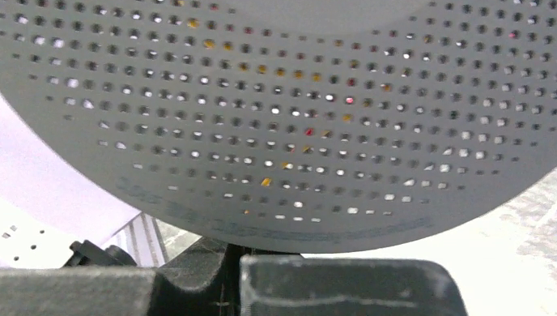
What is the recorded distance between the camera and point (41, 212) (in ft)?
2.002

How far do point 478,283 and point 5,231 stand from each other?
0.470 meters

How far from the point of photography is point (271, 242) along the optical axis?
0.094m

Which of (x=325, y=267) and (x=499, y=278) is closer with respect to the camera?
(x=325, y=267)

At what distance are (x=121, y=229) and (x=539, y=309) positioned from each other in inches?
26.58

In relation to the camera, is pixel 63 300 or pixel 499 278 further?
pixel 499 278

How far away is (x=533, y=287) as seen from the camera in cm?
28.6

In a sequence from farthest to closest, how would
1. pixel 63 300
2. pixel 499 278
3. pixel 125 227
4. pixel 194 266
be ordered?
pixel 125 227 > pixel 499 278 > pixel 194 266 > pixel 63 300

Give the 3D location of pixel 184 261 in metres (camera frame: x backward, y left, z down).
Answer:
(-0.084, 0.023, 0.025)

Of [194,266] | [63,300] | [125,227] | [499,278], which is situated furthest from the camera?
[125,227]

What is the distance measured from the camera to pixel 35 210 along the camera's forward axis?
604mm

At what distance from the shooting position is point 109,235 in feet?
2.271

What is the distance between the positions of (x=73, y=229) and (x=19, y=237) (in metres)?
0.317

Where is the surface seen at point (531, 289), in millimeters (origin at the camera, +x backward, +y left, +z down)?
(-285, -202, 105)

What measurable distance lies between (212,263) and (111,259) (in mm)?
361

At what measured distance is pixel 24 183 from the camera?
58.1 cm

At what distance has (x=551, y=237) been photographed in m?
0.307

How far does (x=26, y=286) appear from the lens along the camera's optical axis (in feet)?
0.105

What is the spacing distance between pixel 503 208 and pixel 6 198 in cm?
72.1

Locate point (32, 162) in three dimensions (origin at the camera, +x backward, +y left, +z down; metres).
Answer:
(-0.578, 0.421, 0.007)

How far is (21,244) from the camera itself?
1.175 feet

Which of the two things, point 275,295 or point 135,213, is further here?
point 135,213

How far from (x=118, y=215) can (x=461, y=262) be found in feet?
2.000
